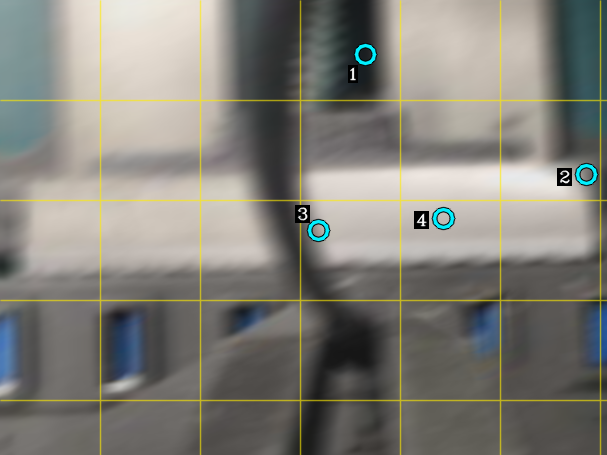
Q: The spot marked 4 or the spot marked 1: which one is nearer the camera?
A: spot marked 4
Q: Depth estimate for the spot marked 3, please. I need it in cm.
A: 19.0
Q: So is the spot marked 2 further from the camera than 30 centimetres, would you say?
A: no
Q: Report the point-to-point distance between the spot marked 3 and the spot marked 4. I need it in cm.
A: 2.2
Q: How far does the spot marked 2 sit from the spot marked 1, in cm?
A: 7.4
